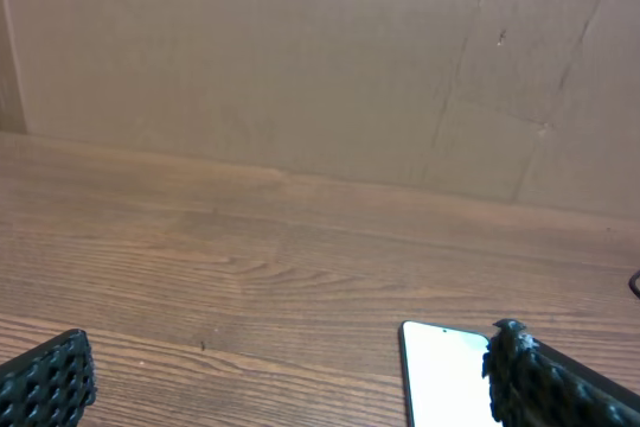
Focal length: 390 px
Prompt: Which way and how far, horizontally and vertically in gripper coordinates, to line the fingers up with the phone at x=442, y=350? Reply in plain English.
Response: To line the gripper up with the phone at x=442, y=350 in its own frame, it should move 0.136m right and 0.170m down.

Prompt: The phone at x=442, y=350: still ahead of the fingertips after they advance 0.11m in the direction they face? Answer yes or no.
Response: Yes.

